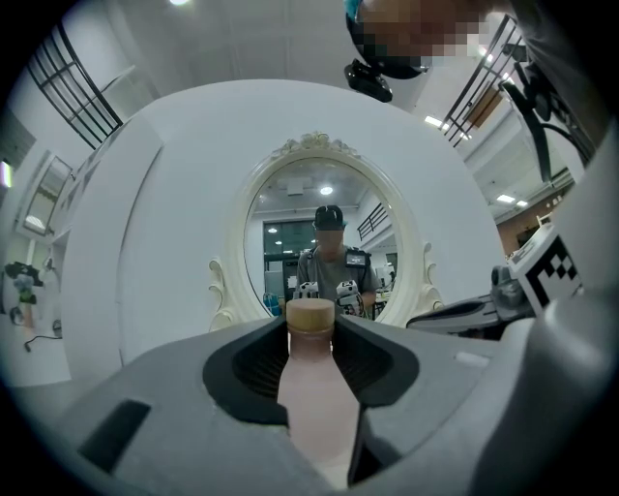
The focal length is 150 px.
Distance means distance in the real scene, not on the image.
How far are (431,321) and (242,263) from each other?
37.3 centimetres

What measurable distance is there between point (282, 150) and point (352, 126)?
35.5cm

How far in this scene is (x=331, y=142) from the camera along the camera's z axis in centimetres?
44.4

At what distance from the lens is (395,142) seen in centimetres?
50.6

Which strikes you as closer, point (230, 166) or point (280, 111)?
point (230, 166)

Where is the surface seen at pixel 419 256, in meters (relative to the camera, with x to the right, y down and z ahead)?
(0.308, 0.029, 0.353)

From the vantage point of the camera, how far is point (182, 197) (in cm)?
41.7

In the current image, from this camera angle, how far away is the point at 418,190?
0.435 meters

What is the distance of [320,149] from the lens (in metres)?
0.450

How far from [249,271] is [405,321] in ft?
1.361

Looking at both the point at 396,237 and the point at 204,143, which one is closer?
the point at 396,237

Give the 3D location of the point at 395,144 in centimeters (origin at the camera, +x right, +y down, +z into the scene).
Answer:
(37.0, -43.6, 50.2)

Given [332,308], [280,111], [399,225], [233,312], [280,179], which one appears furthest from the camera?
[280,111]

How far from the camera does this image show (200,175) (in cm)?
44.0

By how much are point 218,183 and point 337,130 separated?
19.72 inches

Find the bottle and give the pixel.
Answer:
(311,388)

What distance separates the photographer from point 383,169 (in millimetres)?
443

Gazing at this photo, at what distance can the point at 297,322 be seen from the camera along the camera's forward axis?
9.5 cm
